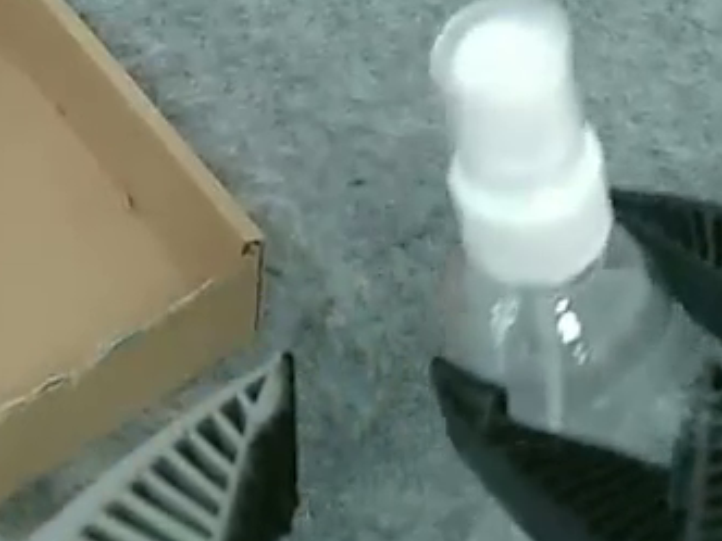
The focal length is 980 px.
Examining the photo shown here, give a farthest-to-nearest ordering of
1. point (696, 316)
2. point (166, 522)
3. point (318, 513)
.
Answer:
point (318, 513), point (696, 316), point (166, 522)

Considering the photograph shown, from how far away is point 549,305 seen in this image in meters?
0.164

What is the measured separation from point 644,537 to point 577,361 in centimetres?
3.6

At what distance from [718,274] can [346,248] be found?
12.7cm

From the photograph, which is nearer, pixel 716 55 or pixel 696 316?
pixel 696 316

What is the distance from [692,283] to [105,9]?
20.8cm

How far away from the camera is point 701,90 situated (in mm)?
303

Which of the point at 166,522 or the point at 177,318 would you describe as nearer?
the point at 166,522

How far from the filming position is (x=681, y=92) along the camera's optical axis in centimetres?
30.2

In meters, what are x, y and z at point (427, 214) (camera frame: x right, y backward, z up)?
(0.019, -0.285, 0.016)

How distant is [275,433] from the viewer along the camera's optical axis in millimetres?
119

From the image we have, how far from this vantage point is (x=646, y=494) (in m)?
0.145

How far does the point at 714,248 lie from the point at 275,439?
3.91 inches

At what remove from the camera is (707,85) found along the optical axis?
304 millimetres

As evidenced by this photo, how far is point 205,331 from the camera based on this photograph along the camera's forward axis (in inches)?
9.86

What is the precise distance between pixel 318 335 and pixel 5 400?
0.268ft

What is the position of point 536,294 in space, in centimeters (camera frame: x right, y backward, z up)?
(2.9, -16.3, -0.4)

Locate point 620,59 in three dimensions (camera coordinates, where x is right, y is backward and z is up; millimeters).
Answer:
(82, -306, 66)

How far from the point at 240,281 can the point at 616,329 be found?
10.7 cm

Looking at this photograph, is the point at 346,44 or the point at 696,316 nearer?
the point at 696,316

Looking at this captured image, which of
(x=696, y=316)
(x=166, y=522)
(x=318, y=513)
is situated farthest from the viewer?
(x=318, y=513)

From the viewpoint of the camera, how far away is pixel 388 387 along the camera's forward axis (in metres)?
0.264

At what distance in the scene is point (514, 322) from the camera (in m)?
0.167
